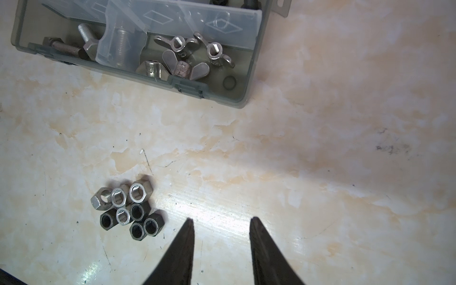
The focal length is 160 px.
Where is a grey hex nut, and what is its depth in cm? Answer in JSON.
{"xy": [100, 201], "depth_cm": 19.5}
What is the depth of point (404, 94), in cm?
14.8
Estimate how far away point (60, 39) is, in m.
0.22
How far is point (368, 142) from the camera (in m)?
0.15
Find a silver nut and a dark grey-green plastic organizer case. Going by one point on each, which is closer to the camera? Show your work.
Silver nut: pixel (141, 189), depth: about 20.5 cm
Dark grey-green plastic organizer case: pixel (35, 14), depth: about 24.3 cm
Comparison: 20.5 < 24.3
Closer to the camera: silver nut
